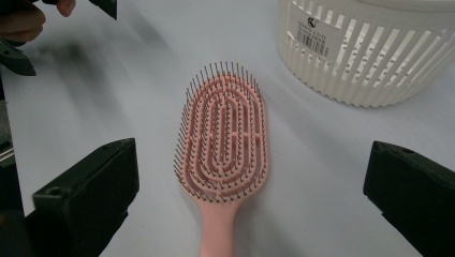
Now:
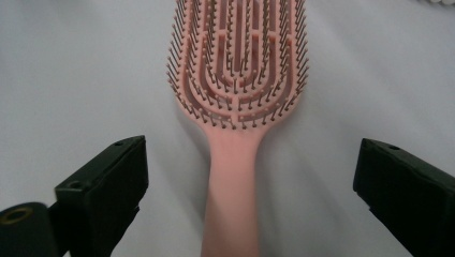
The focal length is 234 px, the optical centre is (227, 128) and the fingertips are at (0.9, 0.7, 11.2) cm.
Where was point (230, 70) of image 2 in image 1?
[216, 161]
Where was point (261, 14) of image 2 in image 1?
[237, 121]
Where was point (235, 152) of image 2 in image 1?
[218, 219]
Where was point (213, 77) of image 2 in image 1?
[205, 167]
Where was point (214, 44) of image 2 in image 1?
[206, 143]
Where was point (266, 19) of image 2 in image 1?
[241, 124]
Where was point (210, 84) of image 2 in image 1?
[203, 171]
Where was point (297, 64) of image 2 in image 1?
[264, 153]
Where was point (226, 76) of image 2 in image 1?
[214, 165]
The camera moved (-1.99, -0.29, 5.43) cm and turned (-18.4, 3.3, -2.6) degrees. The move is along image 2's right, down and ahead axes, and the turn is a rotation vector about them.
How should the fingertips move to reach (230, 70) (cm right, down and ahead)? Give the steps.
Match in image 1: (216, 161)
Lens distortion: small
Without the rotation = (216, 161) rotated by (18.4, -3.3, 2.6) degrees = (202, 84)
Disparity in x = 202 - 230 = -28 px
Pixels from centre = 202 - 227 = -25 px
Depth = (focal length × move right - pixels from centre × move ahead) / disparity = (234 × (-1.99) - (-25) × 5.43) / (-28) = (-465.66 - (-135.75)) / (-28) = -329.91 / (-28) = 11.8 cm
Right of the camera = (x - centre x) × depth / focal length = (230 - 227) × 11.8 / 234 = 0.2 cm
Down from the camera = (y - centre y) × depth / focal length = (70 - 128) × 11.8 / 234 = -2.9 cm
Offset = (right, down, depth) - fingertips = (0.2, -2.9, 11.8) - (0.9, 0.7, 11.2) = (-0.7, -3.6, 0.6) cm
Would closing now pinch that exact spot? no
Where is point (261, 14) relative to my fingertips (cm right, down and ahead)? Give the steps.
Match in image 1: (237, 121)
Lens distortion: small
Without the rotation = (237, 121) rotated by (18.4, -3.3, 2.6) degrees = (226, 43)
Disparity in x = 226 - 261 = -35 px
Pixels from centre = 226 - 227 = -1 px
Depth = (focal length × move right - pixels from centre × move ahead) / disparity = (234 × (-1.99) - (-1) × 5.43) / (-35) = (-465.66 - (-5.43)) / (-35) = -460.23 / (-35) = 13.1 cm
Right of the camera = (x - centre x) × depth / focal length = (261 - 227) × 13.1 / 234 = 1.9 cm
Down from the camera = (y - centre y) × depth / focal length = (14 - 128) × 13.1 / 234 = -6.4 cm
Offset = (right, down, depth) - fingertips = (1.9, -6.4, 13.1) - (0.9, 0.7, 11.2) = (1.0, -7.1, 1.9) cm
Would closing now pinch that exact spot? no
